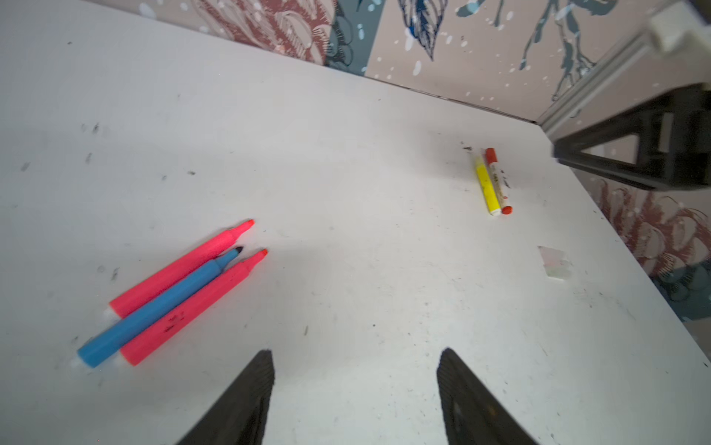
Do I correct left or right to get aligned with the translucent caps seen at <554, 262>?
right
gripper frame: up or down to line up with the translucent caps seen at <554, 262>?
down
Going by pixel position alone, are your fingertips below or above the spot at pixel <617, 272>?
below
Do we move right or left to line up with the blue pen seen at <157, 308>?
left
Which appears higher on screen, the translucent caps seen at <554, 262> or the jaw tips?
the translucent caps seen at <554, 262>
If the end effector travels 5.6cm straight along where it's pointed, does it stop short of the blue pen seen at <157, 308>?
yep
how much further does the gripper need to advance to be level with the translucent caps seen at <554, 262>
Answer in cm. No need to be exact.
about 26cm
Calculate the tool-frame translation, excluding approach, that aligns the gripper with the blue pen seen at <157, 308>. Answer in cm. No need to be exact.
left by 14cm and down by 5cm
